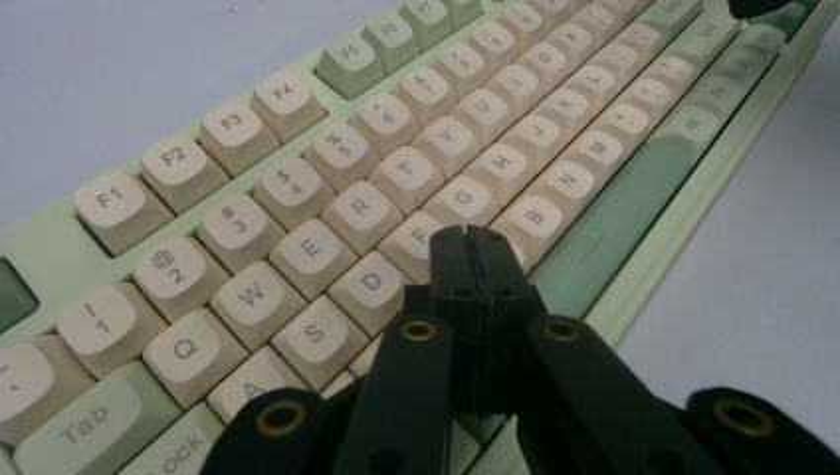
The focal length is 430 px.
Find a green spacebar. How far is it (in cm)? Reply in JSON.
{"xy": [573, 274], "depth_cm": 11.9}
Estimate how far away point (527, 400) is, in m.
0.068
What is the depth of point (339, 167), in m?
0.127
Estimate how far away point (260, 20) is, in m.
0.216
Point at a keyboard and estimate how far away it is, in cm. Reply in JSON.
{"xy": [549, 121], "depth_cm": 14.6}
